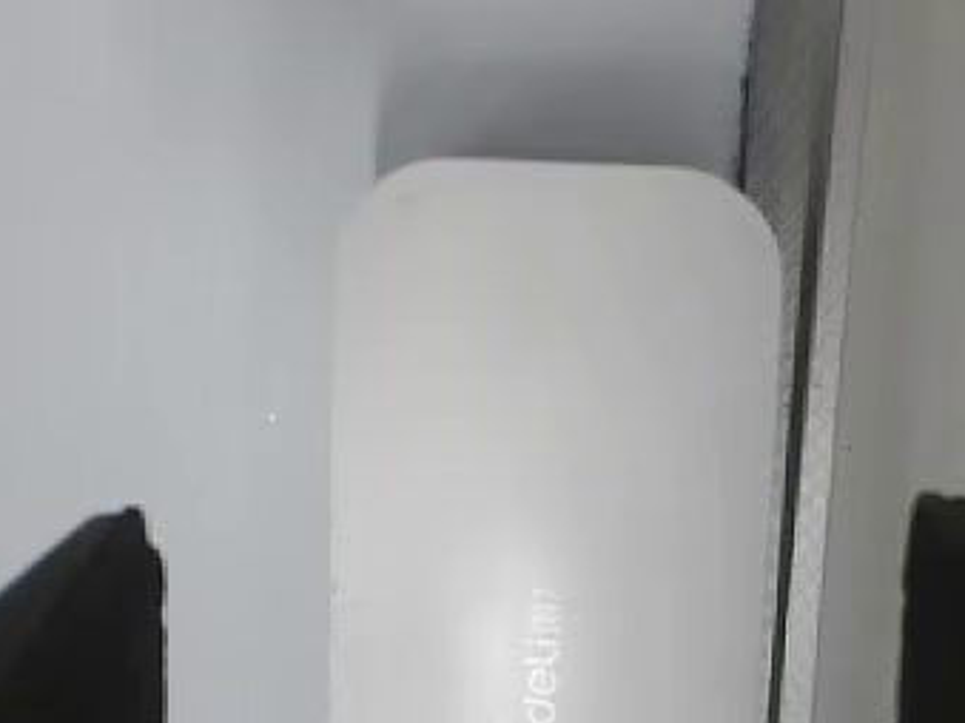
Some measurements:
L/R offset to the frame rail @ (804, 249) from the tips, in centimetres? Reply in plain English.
Centering the tool tip on the frame rail @ (804, 249) calls for a sideways translation of 4.7 centimetres to the right.

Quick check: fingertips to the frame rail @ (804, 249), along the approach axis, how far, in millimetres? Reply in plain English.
Along the tool axis, the frame rail @ (804, 249) sits beyond the tool tip by 109 millimetres.

